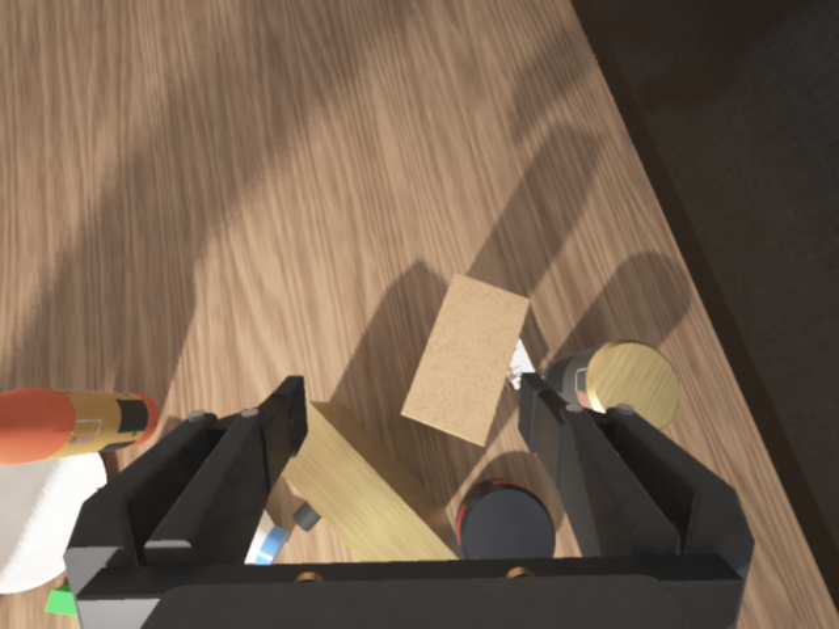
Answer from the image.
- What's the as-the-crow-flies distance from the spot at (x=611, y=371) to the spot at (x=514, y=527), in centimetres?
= 16
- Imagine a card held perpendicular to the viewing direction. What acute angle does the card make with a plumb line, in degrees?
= 76
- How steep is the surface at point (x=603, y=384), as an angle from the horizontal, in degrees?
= 0
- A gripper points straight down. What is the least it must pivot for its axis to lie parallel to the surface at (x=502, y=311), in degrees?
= 90
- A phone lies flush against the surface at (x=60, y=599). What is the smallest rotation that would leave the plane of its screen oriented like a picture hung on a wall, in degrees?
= 89
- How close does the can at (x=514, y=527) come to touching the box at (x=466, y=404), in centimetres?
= 6
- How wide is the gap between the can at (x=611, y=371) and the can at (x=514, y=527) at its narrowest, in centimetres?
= 7
